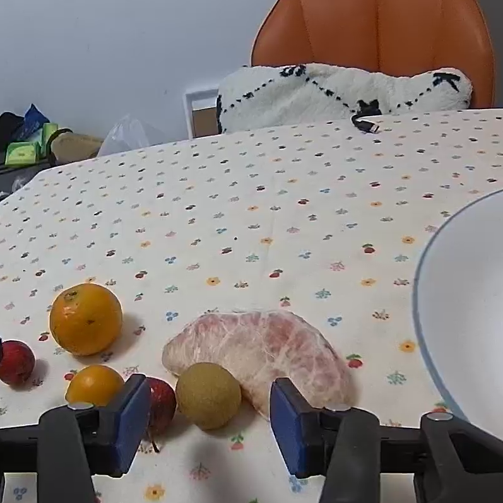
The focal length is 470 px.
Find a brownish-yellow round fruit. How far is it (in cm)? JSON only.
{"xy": [95, 384], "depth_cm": 19.8}
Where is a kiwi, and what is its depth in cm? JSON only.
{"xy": [207, 392], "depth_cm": 18.1}
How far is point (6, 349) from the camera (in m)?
0.23
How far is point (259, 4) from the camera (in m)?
1.42
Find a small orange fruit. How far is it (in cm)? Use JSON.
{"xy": [85, 319], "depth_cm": 23.0}
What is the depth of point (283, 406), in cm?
11.5
